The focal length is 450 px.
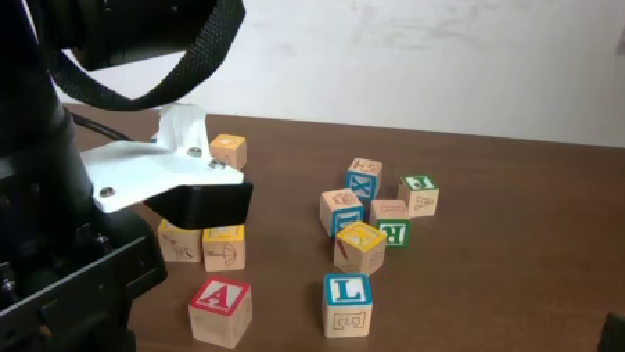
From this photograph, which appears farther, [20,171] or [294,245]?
[294,245]

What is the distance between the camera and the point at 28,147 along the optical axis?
0.504 ft

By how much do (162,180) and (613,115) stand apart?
0.64 meters

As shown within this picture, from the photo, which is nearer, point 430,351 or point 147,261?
point 147,261

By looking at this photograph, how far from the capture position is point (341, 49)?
1.913 feet

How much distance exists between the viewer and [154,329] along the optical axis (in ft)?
1.01

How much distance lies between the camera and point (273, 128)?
607mm

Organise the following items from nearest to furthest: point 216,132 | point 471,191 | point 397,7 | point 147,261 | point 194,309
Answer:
point 147,261 → point 194,309 → point 471,191 → point 397,7 → point 216,132

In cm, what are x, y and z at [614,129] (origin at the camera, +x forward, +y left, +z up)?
(60.9, -43.1, 6.6)

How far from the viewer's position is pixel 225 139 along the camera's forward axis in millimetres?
495

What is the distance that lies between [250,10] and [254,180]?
0.23 meters

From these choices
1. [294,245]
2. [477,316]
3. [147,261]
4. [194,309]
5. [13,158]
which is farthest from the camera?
[294,245]

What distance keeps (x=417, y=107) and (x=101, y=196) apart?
0.50m

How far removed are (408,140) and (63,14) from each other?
497 millimetres

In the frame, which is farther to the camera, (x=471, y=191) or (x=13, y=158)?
(x=471, y=191)

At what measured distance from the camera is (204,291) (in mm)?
298

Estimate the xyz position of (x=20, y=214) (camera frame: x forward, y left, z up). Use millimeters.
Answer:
(156, 98, -13)

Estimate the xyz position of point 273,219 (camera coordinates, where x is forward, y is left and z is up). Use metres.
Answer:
(0.422, 0.035, -0.041)

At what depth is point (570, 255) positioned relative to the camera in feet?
1.29

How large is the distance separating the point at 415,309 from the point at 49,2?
11.35 inches

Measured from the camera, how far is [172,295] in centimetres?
33.6

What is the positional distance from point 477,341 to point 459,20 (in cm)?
40.5

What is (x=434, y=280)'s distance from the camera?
35.7cm
